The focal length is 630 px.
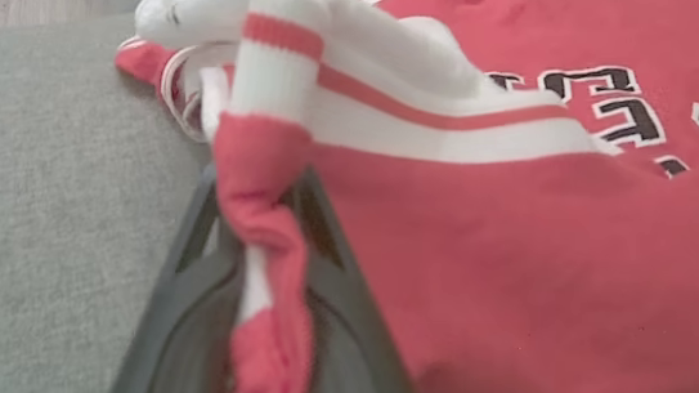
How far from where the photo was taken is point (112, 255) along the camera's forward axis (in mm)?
177

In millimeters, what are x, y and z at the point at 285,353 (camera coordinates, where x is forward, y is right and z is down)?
(78, -8, 19)

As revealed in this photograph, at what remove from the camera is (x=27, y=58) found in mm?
259

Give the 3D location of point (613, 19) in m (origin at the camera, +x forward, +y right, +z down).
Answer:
(0.311, 0.125, -0.085)

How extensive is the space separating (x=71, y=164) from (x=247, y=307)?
0.485 ft

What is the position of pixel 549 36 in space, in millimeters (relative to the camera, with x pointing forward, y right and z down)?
(291, 89, -72)

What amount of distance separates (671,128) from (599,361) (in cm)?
13.0

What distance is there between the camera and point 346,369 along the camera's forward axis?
0.240ft

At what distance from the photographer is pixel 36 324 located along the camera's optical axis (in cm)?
15.9

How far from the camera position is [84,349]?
15.6 cm

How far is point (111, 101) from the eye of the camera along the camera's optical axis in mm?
233

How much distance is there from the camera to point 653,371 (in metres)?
0.148

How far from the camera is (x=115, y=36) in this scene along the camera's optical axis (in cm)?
28.2

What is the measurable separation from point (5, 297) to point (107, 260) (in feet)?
0.094

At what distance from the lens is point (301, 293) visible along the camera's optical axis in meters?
0.080
